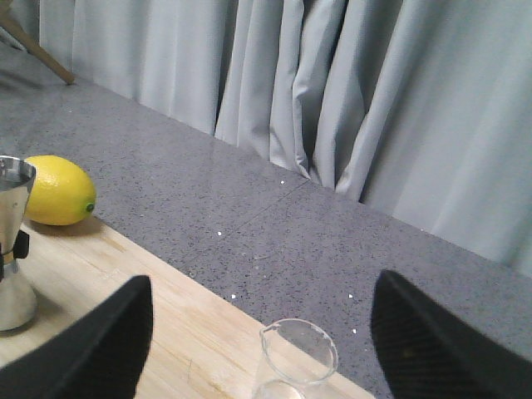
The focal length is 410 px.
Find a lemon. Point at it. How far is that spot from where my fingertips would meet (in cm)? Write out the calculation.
Where the fingertips would meet: pixel (271, 301), depth ≈ 11.7 cm
Lemon: pixel (61, 199), depth ≈ 37.4 cm
Ahead = object depth − fingertip depth = 37.4 − 11.7 = 25.7 cm
Right of the fingertips ≈ -18.9 cm
Down from the fingertips ≈ -2.4 cm
Straight-line distance = √(ahead² + right² + down²) = √(25.7² + (-18.9)² + (-2.4)²) = 32.0 cm
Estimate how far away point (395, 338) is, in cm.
9.3
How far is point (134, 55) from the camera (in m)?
0.782
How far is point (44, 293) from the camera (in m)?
0.332
